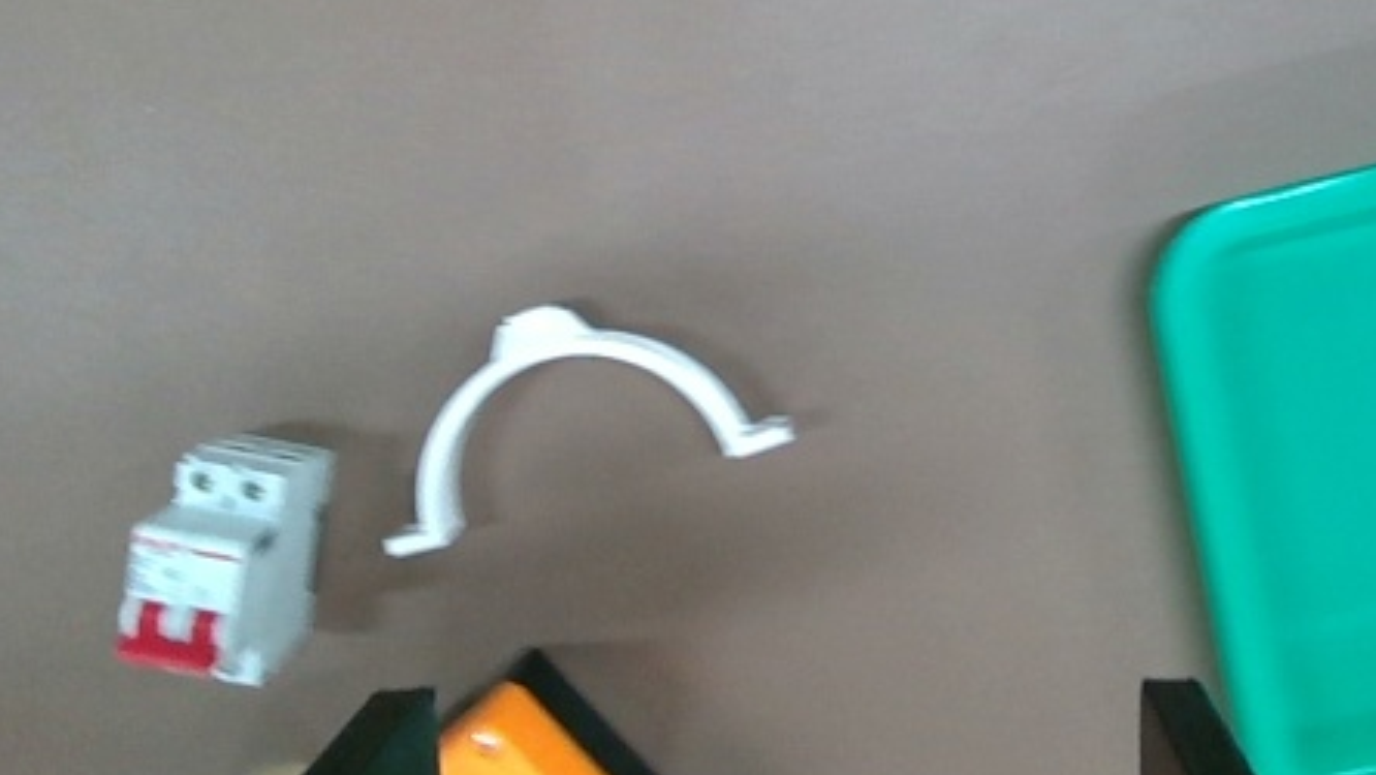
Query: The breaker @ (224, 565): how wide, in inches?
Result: 3
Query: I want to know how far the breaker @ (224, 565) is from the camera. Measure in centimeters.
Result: 39
